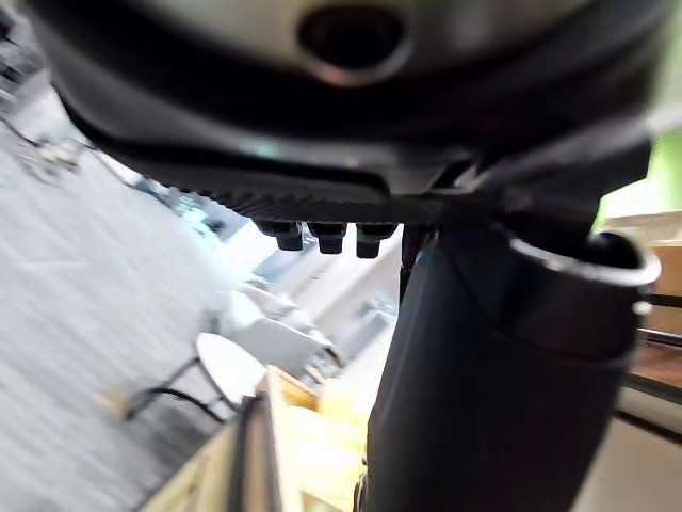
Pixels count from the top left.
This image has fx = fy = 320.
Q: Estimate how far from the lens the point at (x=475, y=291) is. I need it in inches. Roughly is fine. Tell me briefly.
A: The point at (x=475, y=291) has a depth from the camera of 2 in.
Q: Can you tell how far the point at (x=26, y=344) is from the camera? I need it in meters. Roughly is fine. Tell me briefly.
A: In this image, the depth of the point at (x=26, y=344) is roughly 1.06 m.
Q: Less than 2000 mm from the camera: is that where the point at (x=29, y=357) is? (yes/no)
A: Yes.
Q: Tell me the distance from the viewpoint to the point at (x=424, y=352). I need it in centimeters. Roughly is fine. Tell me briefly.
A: The point at (x=424, y=352) has a depth from the camera of 6 cm.
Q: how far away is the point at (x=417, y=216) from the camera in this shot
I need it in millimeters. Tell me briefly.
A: The camera is separated from the point at (x=417, y=216) by 62 mm.
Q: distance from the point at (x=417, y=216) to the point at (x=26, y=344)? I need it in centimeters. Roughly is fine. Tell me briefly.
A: The point at (x=26, y=344) lies at a distance from the point at (x=417, y=216) of about 152 cm.
